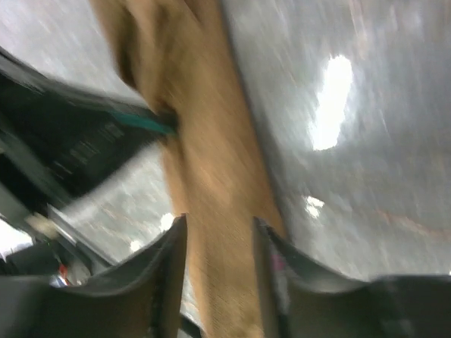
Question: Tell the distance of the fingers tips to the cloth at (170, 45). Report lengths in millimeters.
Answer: I estimate 109 mm.

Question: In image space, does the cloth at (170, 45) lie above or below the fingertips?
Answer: In the frame, the cloth at (170, 45) is above the fingertips.

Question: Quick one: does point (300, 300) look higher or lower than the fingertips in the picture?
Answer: Point (300, 300) is lower in the picture.

